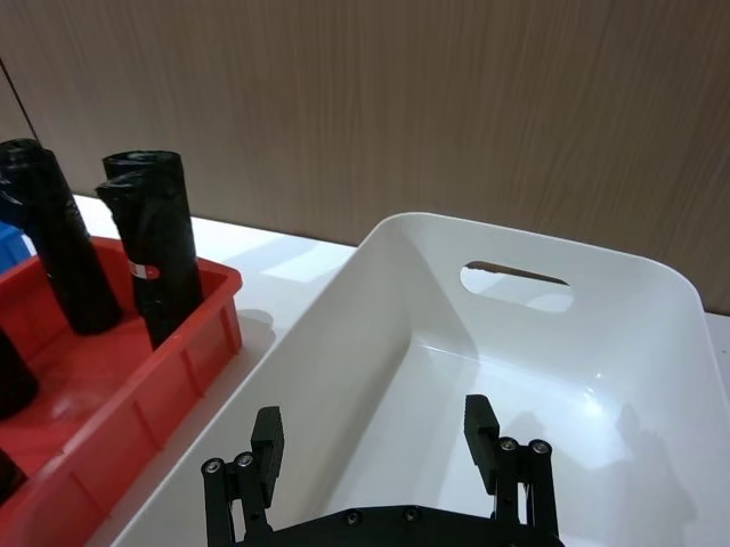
<question>Which one is closer to the lens, the point at (22, 365) or the point at (670, 342), in this image?</question>
<answer>The point at (670, 342)</answer>
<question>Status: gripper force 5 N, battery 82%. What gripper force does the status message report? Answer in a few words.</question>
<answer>5 N</answer>
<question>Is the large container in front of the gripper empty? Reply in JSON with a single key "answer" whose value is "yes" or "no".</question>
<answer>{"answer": "yes"}</answer>
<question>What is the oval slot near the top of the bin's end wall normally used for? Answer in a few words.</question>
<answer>Gripping and carrying it</answer>
<question>what depth is the red tray @ (172, 354) at
In metres, please.</question>
<answer>0.280 m</answer>
<question>Camera-to-white box @ (513, 244) range? In metres, please.</question>
<answer>0.306 m</answer>
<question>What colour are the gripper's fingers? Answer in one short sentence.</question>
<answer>The gripper's fingers are black.</answer>
